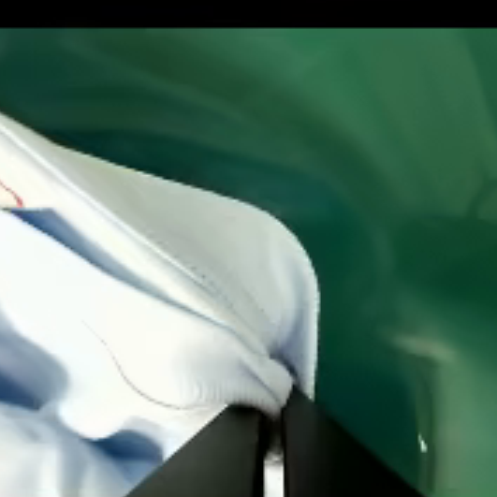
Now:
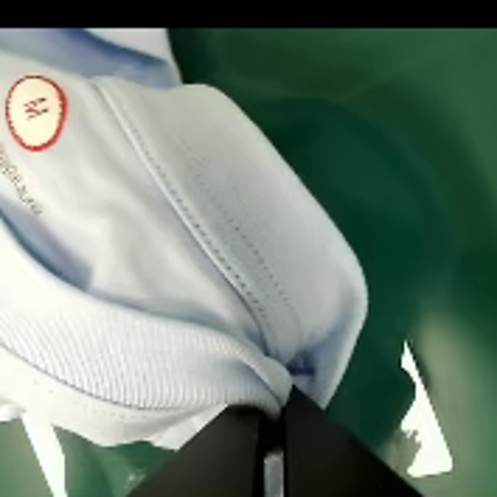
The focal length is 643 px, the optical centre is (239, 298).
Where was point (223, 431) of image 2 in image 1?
on the gripper
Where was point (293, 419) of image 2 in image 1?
on the gripper
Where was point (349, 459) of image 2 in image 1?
on the gripper
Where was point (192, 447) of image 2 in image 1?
on the gripper
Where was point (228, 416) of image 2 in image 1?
on the gripper
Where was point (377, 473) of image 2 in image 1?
on the gripper
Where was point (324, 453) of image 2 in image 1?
on the gripper
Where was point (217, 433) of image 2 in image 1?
on the gripper
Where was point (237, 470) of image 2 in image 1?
on the gripper
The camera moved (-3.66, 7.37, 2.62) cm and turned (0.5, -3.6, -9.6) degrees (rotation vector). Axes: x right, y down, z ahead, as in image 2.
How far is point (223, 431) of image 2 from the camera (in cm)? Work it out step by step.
Same point in image 1: it moves with the camera, so can't triangulate
Depth ≈ 13.3 cm
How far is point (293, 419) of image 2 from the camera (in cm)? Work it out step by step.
Same point in image 1: it moves with the camera, so can't triangulate
Depth ≈ 14.0 cm
